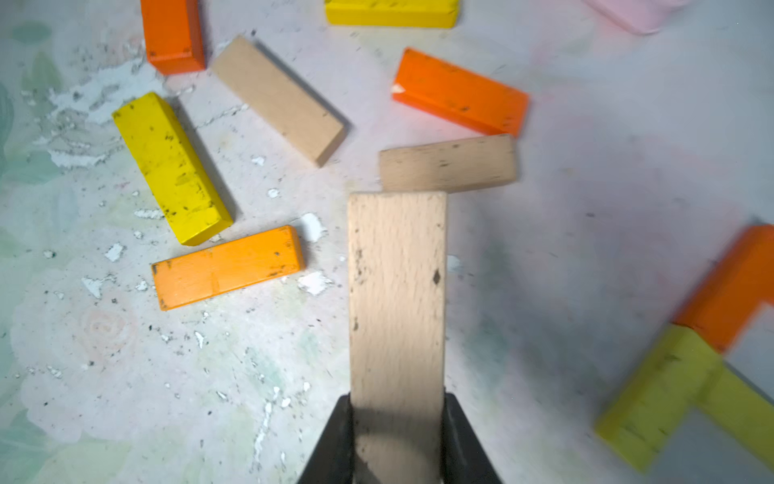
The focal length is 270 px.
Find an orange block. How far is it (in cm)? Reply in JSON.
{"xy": [433, 86], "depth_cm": 18.2}
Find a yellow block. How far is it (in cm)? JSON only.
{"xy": [197, 215], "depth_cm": 16.9}
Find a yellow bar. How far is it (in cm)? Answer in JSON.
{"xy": [340, 17], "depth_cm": 18.9}
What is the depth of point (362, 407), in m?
0.080
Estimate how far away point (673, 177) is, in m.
0.198
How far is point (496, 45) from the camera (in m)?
0.199
